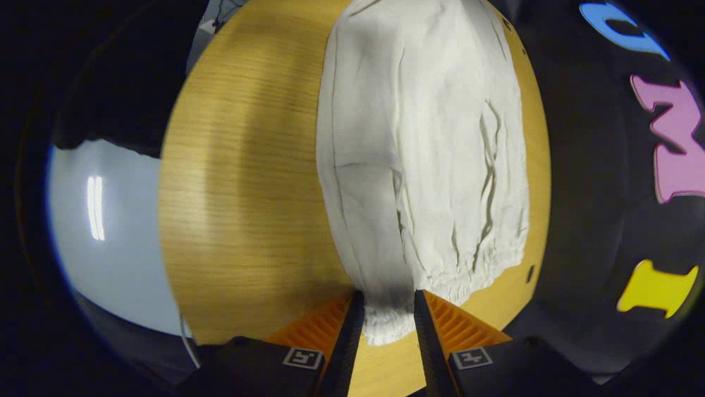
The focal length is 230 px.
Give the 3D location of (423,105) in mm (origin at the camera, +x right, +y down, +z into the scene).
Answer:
(50, -77, 146)

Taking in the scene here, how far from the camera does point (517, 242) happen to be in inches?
9.62

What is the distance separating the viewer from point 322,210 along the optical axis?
0.387ft

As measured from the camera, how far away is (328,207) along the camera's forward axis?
11.8cm

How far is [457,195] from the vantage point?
16.9 centimetres

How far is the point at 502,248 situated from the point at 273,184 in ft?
0.84

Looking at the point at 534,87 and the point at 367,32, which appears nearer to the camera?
the point at 367,32

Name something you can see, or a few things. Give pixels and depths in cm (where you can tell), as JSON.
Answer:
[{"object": "pale glossy floor", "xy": [110, 233]}, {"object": "trousers", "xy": [420, 135], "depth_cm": 14.3}]

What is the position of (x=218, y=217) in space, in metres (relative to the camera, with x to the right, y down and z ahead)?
(-0.062, 0.010, 0.090)

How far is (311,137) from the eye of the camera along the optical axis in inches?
4.41

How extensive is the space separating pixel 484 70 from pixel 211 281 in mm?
356

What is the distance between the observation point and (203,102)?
80 mm

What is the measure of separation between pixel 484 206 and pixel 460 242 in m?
0.06

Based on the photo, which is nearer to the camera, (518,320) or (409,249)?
(409,249)

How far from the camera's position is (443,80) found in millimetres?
160

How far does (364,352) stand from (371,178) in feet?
0.49

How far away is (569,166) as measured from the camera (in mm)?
402

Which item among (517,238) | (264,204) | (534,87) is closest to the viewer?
(264,204)
